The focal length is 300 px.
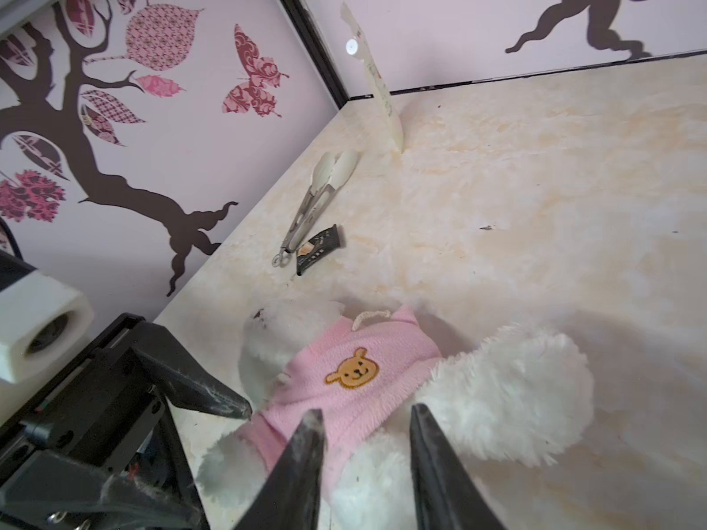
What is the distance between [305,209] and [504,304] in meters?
0.376

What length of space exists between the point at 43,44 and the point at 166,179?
249 mm

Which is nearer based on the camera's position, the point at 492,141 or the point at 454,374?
the point at 454,374

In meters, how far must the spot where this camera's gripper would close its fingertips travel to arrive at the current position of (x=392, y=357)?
0.138

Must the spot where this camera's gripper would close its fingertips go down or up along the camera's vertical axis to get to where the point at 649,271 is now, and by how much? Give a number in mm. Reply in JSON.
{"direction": "up", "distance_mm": 41}

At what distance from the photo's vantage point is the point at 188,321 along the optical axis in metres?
0.561

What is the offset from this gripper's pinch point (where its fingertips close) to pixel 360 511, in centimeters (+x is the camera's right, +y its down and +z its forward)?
(0.1, 7.4, 6.5)

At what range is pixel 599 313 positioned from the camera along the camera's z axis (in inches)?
9.54

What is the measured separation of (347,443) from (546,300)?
0.211 metres

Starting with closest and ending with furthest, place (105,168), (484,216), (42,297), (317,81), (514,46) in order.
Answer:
1. (42,297)
2. (484,216)
3. (514,46)
4. (105,168)
5. (317,81)

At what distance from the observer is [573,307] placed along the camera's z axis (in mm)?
254

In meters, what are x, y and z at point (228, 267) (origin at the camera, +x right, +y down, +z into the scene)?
(-0.247, 0.003, 0.601)

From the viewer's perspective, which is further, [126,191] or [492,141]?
[126,191]

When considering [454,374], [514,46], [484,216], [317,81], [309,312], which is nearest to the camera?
[454,374]

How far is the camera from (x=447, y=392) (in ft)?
0.601

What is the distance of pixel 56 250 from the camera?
0.567 metres

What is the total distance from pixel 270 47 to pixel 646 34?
0.701m

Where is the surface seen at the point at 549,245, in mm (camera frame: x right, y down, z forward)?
(200, -19, 295)

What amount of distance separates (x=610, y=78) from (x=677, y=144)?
14.9 cm

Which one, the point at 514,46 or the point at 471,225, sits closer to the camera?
the point at 471,225

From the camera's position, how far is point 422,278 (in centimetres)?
35.2

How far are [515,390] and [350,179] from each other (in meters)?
0.459

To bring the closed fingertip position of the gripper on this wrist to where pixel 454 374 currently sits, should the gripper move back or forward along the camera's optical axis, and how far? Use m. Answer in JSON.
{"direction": "forward", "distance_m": 0.090}

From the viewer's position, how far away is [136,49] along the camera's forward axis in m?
0.553

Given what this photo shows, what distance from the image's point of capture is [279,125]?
75.6 cm

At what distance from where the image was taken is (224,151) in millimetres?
694

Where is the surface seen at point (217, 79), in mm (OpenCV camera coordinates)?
(-297, -382, 647)
